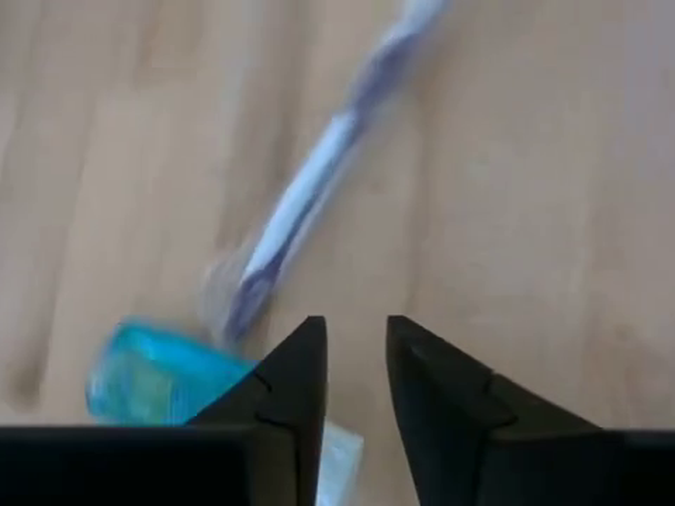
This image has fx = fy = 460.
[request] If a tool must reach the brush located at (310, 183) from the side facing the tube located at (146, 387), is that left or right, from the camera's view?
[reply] left
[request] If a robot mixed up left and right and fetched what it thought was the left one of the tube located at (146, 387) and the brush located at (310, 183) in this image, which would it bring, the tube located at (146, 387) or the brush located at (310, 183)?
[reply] the brush
